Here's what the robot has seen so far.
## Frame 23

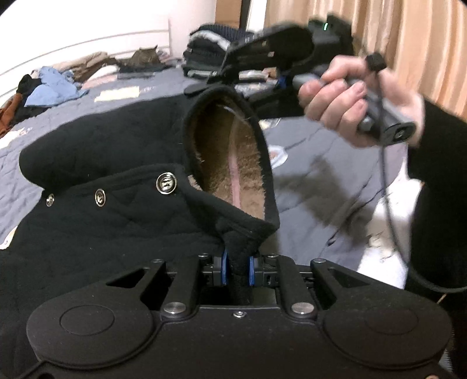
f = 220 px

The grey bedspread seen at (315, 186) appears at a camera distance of 31.5 cm.
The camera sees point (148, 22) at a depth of 126.4 cm.
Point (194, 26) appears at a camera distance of 159.5 cm.
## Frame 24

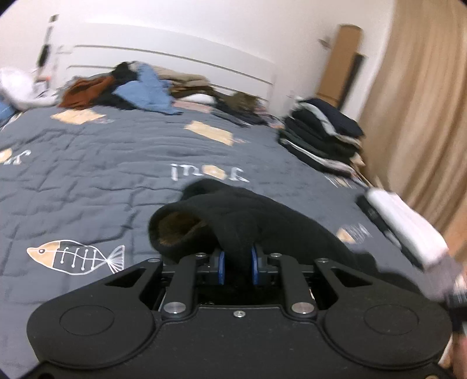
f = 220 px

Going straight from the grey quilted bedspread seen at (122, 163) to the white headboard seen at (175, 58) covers 133.7 cm.
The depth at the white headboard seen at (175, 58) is 135.4 cm.
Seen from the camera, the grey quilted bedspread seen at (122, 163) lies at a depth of 42.2 cm.
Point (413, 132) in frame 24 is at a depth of 113.5 cm.
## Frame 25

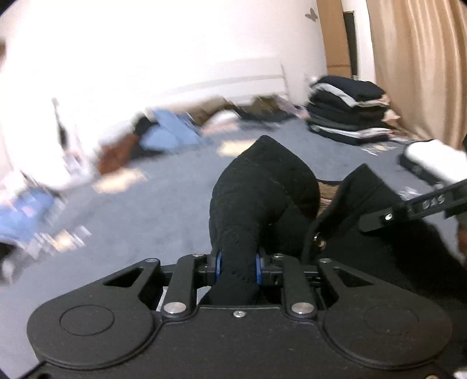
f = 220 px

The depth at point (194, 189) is 61.8 cm.
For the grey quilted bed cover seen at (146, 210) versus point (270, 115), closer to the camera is the grey quilted bed cover seen at (146, 210).
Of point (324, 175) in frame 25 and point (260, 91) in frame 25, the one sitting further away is point (260, 91) in frame 25.
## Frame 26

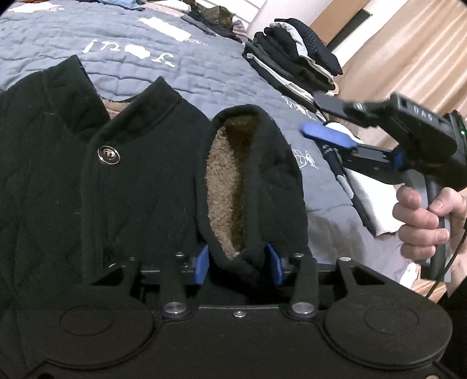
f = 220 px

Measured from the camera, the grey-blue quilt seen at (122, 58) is 28.9 cm away.
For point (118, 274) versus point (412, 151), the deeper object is point (412, 151).
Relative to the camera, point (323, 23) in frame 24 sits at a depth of 158.8 cm.
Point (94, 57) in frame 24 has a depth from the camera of 109.9 cm.
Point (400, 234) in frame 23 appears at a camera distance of 28.3 cm.
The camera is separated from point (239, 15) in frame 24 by 134.9 cm.
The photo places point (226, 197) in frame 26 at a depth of 15.7 cm.
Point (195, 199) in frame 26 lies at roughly 16.5 cm from the camera.
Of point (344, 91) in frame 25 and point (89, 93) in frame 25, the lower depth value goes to point (344, 91) in frame 25.
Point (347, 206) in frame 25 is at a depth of 22.3 cm.
